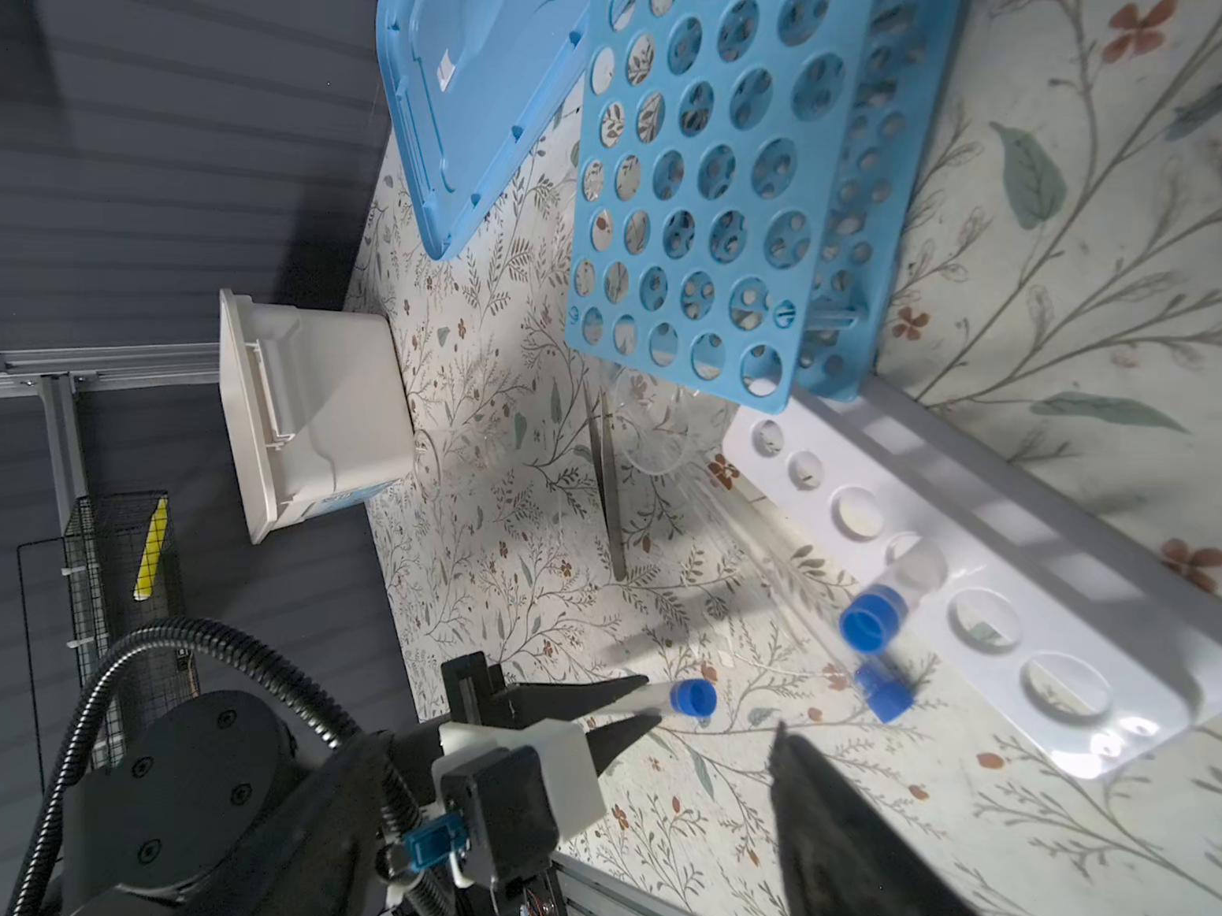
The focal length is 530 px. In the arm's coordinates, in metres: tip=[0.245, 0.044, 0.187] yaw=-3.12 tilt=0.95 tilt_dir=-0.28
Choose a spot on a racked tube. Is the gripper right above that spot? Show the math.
Racked tube: at (869, 623)
Spot straight below the gripper: (891, 571)
Error right in the picture ≈ 0.010 m (measured in the arm's xy plane; from this camera angle, the point appears left of the landing spot)
Error up in the picture ≈ 0.001 m
Picture right, in the arm's axes = (cos(yaw), sin(yaw)) = (cos(-3.12), sin(-3.12)) = (-1.000, -0.022)
Picture up, in the arm's axes = (-sin(yaw), cos(yaw)) = (0.022, -1.000)
Move = error right * picture right + error up * picture up = 0.010 * (-1.000, -0.022) + 0.001 * (0.022, -1.000) = (-0.010, -0.001) m
New position = tip + move = (0.245, 0.044) + (-0.010, -0.001) = (0.235, 0.043) m
Length of the move = sqrt((-0.010)^2 + (-0.001)^2) = 0.010 m
Lined up (within 0.02 m)? 0.010 < 0.02, so yes
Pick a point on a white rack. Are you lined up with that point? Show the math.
White rack: at (1123, 631)
Spot straight below the gripper: (891, 571)
Error right in the picture ≈ 0.052 m
Error up in the picture ≈ 0.002 m
Picture right, in the arm's axes = (cos(yaw), sin(yaw)) = (cos(-3.12), sin(-3.12)) = (-1.000, -0.022)
Picture up, in the arm's axes = (-sin(yaw), cos(yaw)) = (0.022, -1.000)
Move = error right * picture right + error up * picture up = 0.052 * (-1.000, -0.022) + 0.002 * (0.022, -1.000) = (-0.052, -0.003) m
New position = tip + move = (0.245, 0.044) + (-0.052, -0.003) = (0.193, 0.041) m
Length of the move = sqrt((-0.052)^2 + (-0.003)^2) = 0.052 m
Lined up (within 0.02 m)? 0.052 >= 0.02, so no
